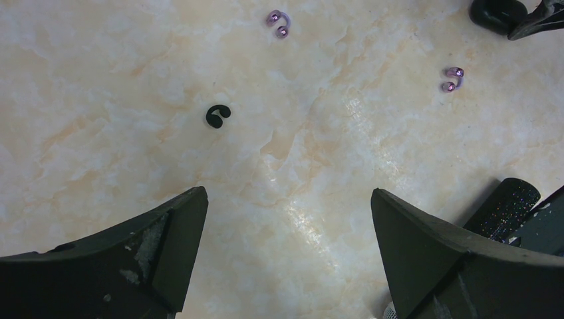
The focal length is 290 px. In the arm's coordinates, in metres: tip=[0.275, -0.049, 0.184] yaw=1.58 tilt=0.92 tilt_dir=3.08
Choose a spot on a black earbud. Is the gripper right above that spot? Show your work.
Black earbud: pixel (214, 119)
Going straight down, the gripper lands at: (272, 183)
Gap right in the image ≈ -0.062 m
Gap up in the image ≈ 0.068 m
Image right, in the arm's axes = (cos(yaw), sin(yaw)) = (cos(1.58), sin(1.58)) = (-0.009, 1.000)
Image up, in the arm's axes = (-sin(yaw), cos(yaw)) = (-1.000, -0.009)
Move = gap right × image right + gap up × image up = -0.062 × (-0.009, 1.000) + 0.068 × (-1.000, -0.009) = (-0.067, -0.063) m
Goal = tip + move = (0.275, -0.049) + (-0.067, -0.063) = (0.208, -0.112) m
Length of the move = √((-0.067)² + (-0.063)²) = 0.092 m
Lined up (within 0.02 m)? 0.092 ≥ 0.02, so no
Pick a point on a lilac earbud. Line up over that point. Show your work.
Lilac earbud: pixel (275, 14)
Going straight down, the gripper lands at: (272, 183)
Gap right in the image ≈ 0.002 m
Gap up in the image ≈ 0.186 m
Image right, in the arm's axes = (cos(yaw), sin(yaw)) = (cos(1.58), sin(1.58)) = (-0.009, 1.000)
Image up, in the arm's axes = (-sin(yaw), cos(yaw)) = (-1.000, -0.009)
Move = gap right × image right + gap up × image up = 0.002 × (-0.009, 1.000) + 0.186 × (-1.000, -0.009) = (-0.186, 0.000) m
Goal = tip + move = (0.275, -0.049) + (-0.186, 0.000) = (0.089, -0.049) m
Length of the move = √((-0.186)² + 0.000²) = 0.186 m
Lined up to begin with (within 0.02 m)? 0.186 ≥ 0.02, so no
